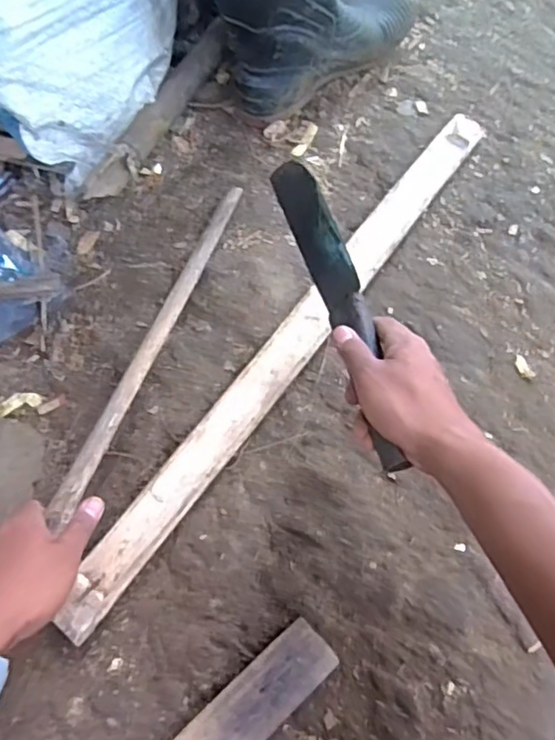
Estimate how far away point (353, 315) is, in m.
0.51
